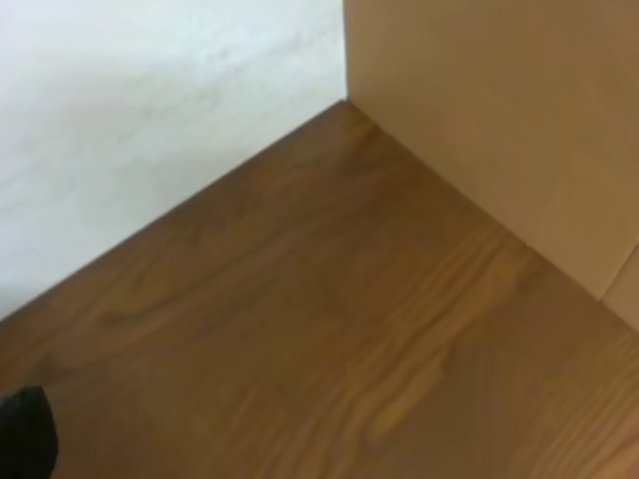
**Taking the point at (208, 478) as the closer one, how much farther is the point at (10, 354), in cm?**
8.6

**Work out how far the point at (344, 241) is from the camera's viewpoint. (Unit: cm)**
67.3

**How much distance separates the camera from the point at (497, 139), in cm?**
57.9

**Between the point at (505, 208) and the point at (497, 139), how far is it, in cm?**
9.5

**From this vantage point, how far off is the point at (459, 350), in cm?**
59.0

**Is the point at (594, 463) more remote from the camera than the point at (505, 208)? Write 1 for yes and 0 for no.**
0

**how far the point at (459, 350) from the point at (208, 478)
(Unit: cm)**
26.3

